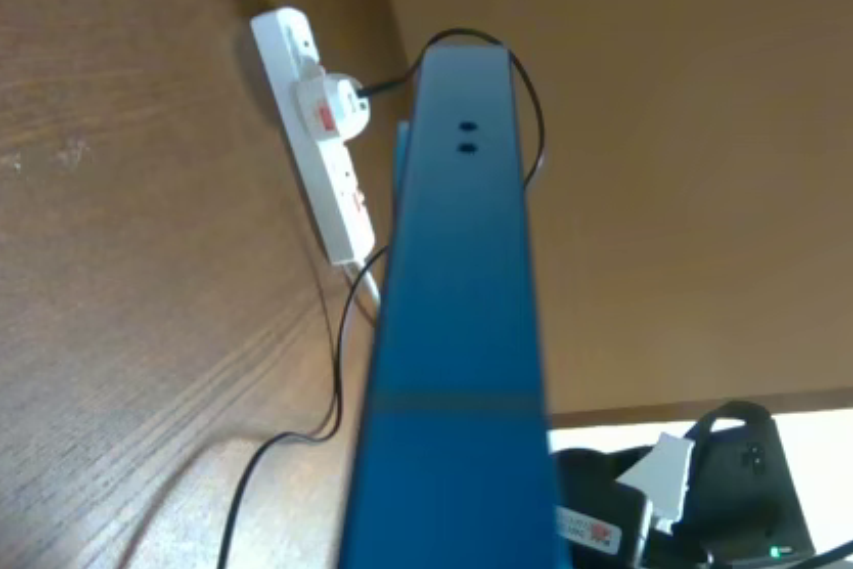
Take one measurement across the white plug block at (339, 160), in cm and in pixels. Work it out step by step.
Physical size ≈ 20.4 cm
Opposite edges: (290, 9), (369, 250)
Size in pixels = √((369 - 290)² + (250 - 9)²) = 254 px
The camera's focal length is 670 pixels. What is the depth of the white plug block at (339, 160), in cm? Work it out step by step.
Depth = focal length × physical size / size in pixels = 670 × 20.4 / 254 = 53.8 cm
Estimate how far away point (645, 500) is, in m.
0.19
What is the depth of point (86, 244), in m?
0.32
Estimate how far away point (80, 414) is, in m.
0.30
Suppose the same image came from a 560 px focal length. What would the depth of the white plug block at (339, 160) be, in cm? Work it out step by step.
Depth = focal length × physical size / size in pixels = 560 × 20.4 / 254 = 45.0 cm
